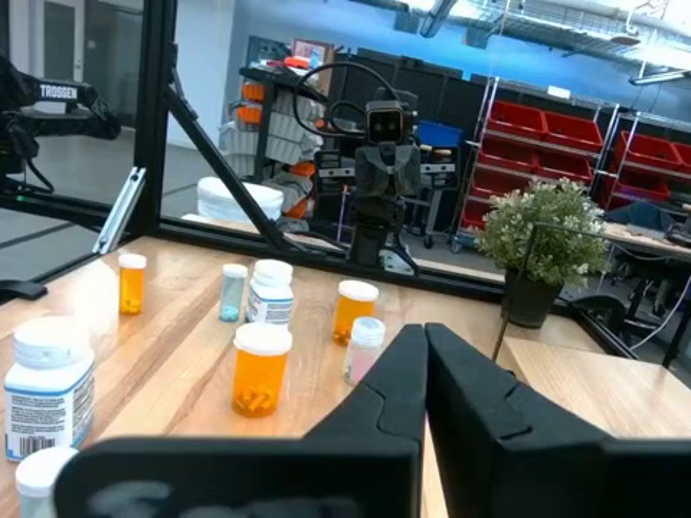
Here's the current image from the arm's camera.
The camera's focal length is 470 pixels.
- In 3D, how far are the fingertips from the white cap at (261, 338)? Answer in a sentence.
- It's 286 millimetres.
- Are the gripper fingertips closer than 600 millimetres to the bottle at (49, 376)?
- Yes
